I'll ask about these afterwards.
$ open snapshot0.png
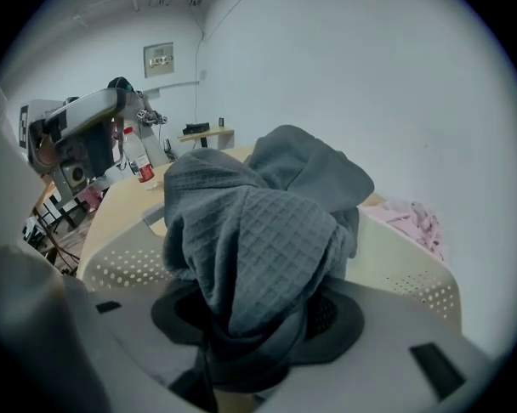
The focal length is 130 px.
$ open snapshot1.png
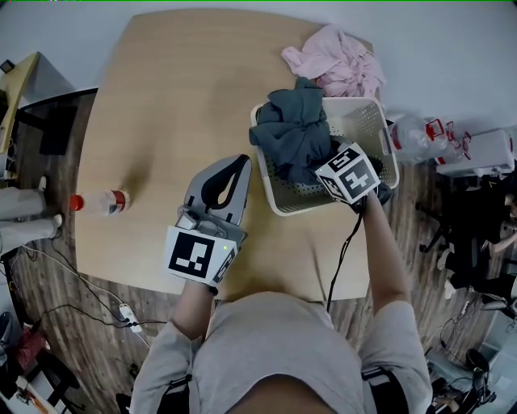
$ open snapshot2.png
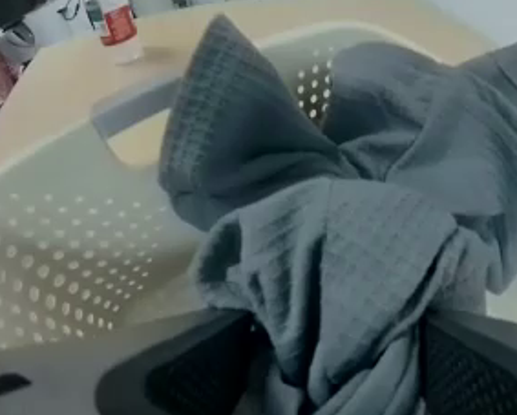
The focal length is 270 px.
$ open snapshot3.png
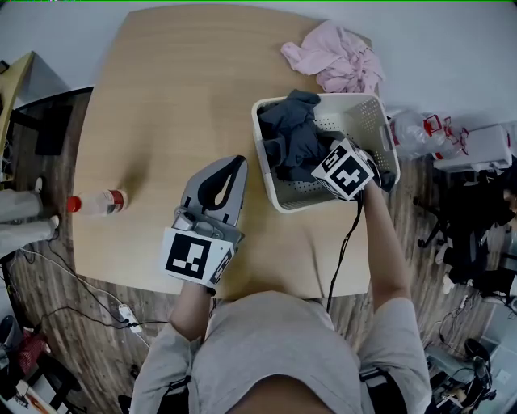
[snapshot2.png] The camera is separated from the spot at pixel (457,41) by 436mm.
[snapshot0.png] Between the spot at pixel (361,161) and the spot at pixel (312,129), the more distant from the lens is the spot at pixel (312,129).
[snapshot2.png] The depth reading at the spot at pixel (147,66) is 437mm.
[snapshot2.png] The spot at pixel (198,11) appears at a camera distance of 547mm.
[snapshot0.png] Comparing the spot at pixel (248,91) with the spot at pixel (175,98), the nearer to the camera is the spot at pixel (248,91).
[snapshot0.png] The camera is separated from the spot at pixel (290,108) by 668mm.
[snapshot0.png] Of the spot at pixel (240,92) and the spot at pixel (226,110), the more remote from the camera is the spot at pixel (226,110).
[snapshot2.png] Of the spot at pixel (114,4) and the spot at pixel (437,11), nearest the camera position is the spot at pixel (114,4).
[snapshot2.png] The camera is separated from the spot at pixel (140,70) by 434mm.
